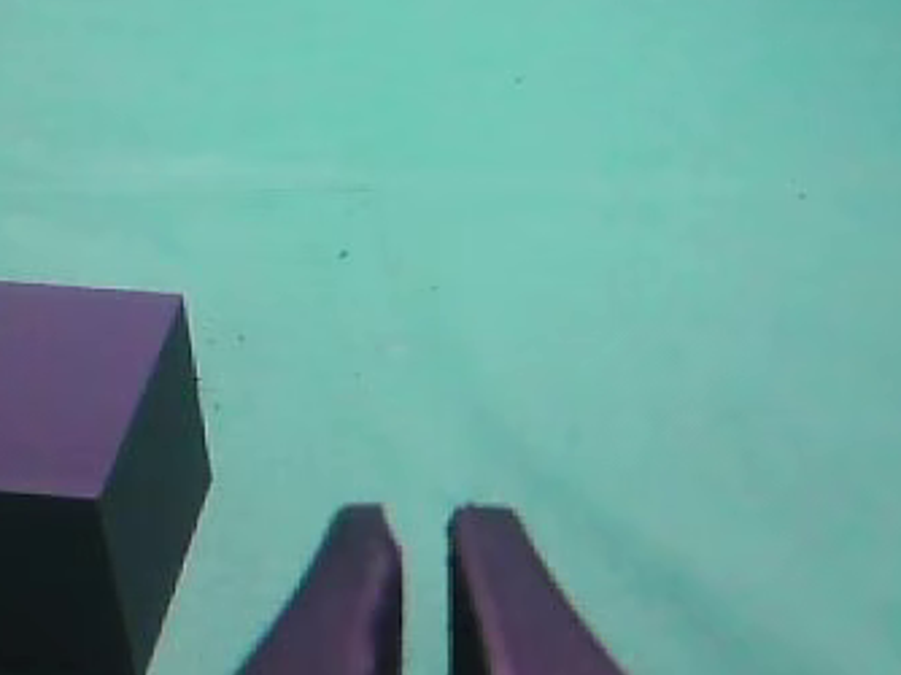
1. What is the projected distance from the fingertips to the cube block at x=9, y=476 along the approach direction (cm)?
About 8.7 cm along the axis.
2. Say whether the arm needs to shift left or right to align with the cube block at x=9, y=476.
Pretty sure it's left.
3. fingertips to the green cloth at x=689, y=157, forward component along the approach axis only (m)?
Close to 0.258 m.
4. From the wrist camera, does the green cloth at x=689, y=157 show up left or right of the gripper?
Should be right.
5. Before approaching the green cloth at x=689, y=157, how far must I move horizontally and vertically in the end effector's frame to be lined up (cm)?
Go 8.6 cm to the right and 7.2 cm down.
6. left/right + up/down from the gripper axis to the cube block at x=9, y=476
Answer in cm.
To line the gripper up with the cube block at x=9, y=476 in its own frame, it should move 6.6 cm to the left and 5.9 cm down.
